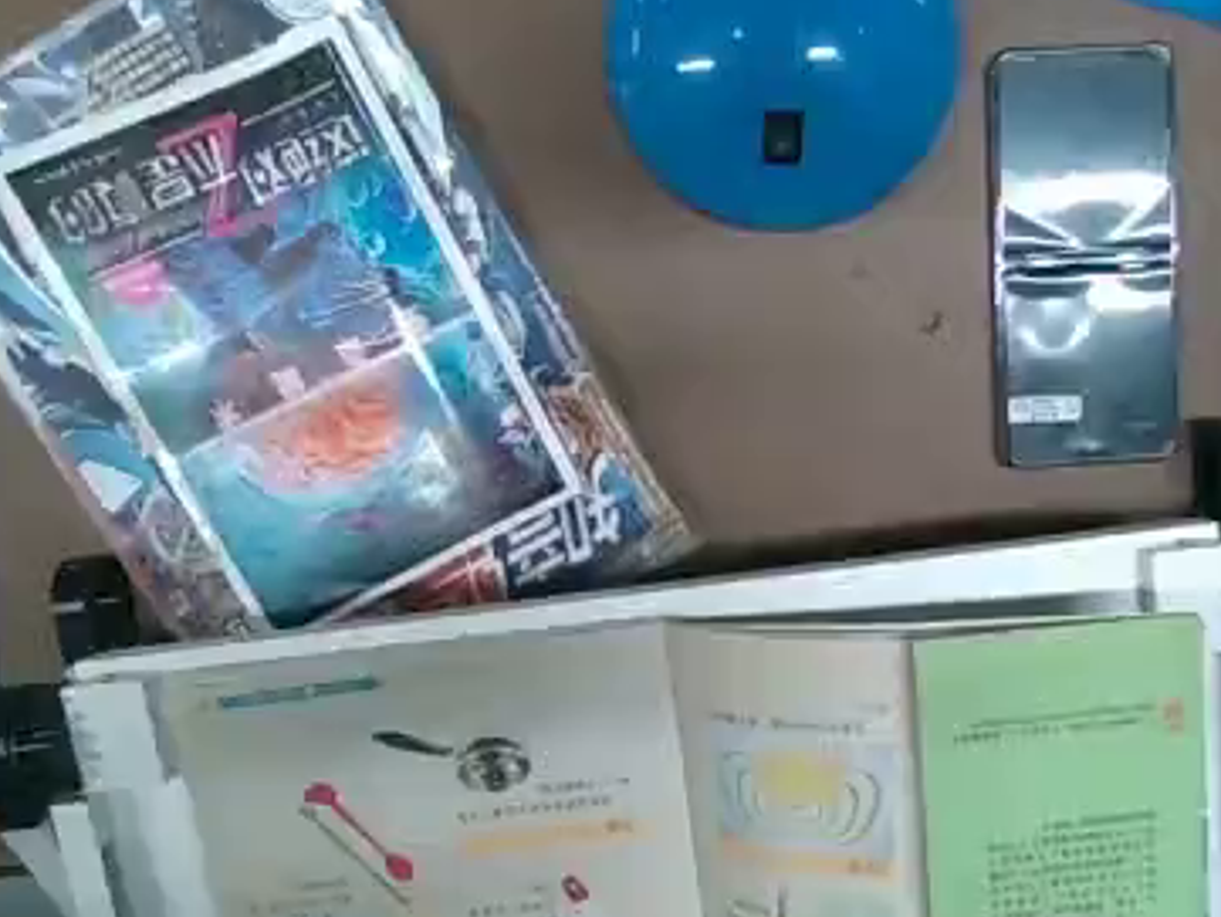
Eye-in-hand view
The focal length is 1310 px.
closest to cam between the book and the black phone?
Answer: book
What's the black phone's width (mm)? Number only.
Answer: 76
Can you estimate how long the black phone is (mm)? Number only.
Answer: 168
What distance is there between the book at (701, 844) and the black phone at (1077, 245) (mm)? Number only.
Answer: 283
